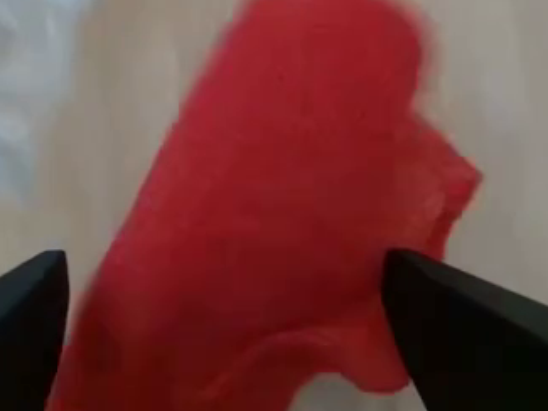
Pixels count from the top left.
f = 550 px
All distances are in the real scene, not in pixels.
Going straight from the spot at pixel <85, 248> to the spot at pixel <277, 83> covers 6 cm.
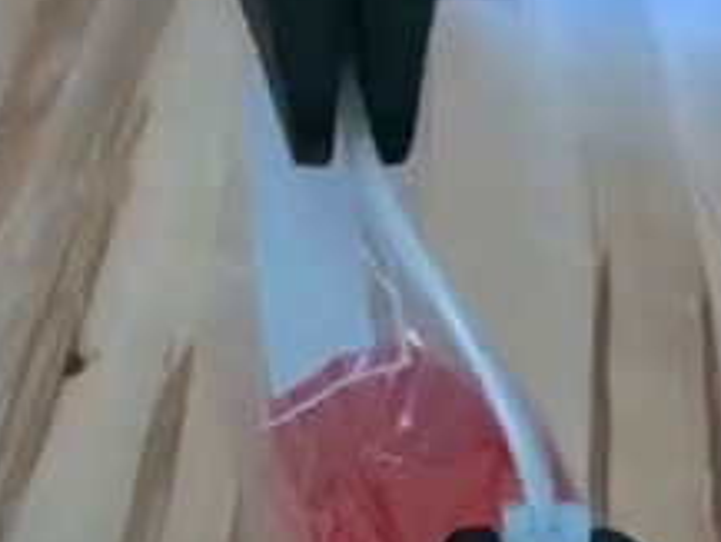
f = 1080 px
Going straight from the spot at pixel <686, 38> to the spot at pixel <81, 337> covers 27 cm.
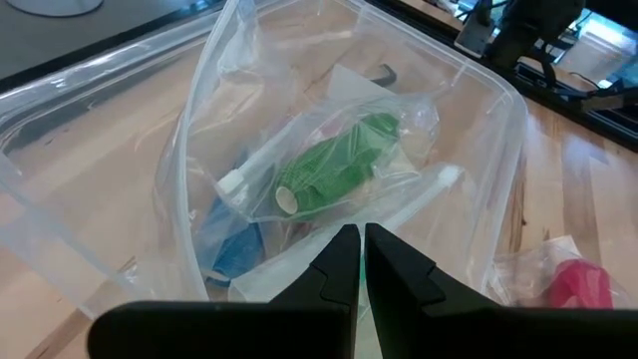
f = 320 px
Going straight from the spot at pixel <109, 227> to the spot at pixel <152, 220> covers 3 cm.
